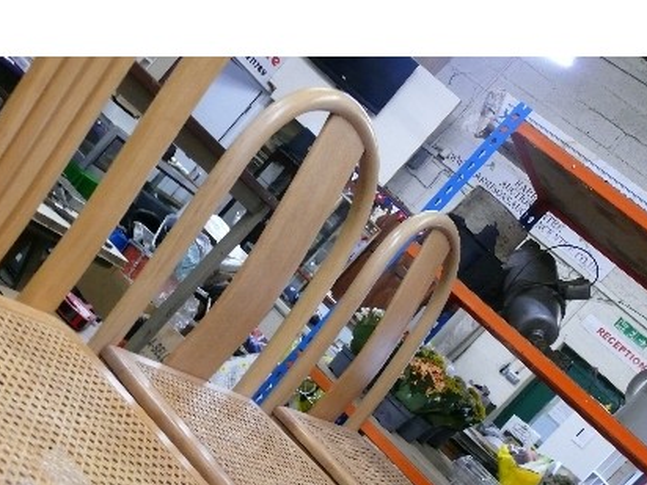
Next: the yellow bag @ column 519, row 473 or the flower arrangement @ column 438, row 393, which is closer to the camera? The flower arrangement is nearer.
